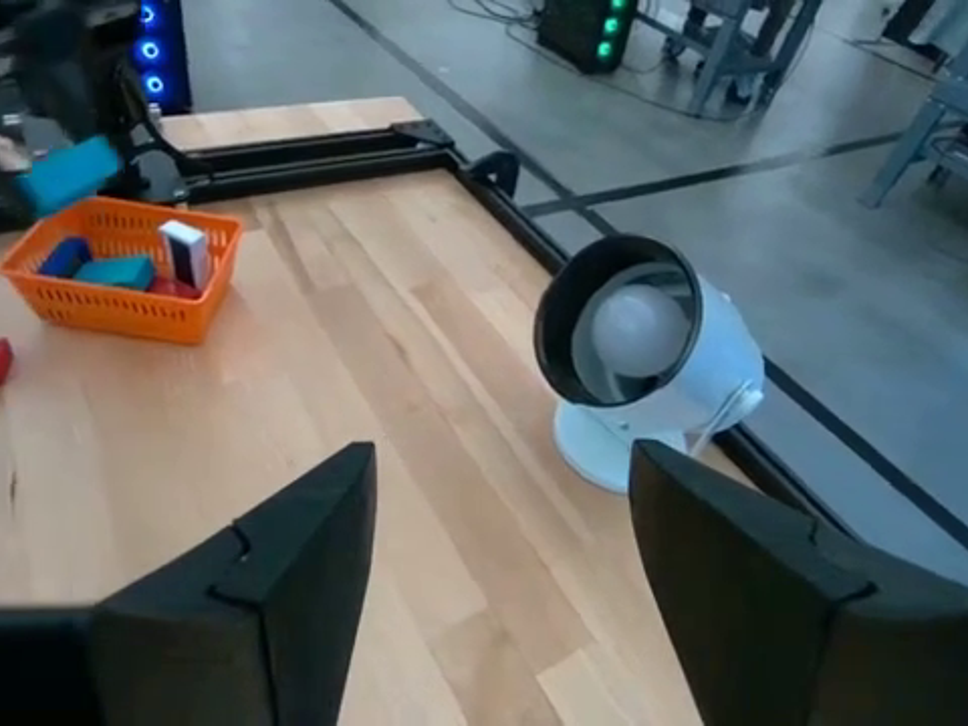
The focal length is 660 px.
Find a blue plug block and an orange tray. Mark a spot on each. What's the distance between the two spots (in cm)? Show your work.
Blue plug block: at (69, 174), depth ≈ 30.0 cm
Orange tray: at (113, 222), depth ≈ 55.1 cm
Offset across the image ≈ 11.2 cm
Depth offset = 55.1 - 30.0 = 25.1 cm
Total distance = √(offset across the image² + depth offset²) = √(11.2² + 25.1²) = 27.5 cm
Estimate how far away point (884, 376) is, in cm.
200.7
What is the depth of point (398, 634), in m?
0.38
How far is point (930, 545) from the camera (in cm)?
157.3
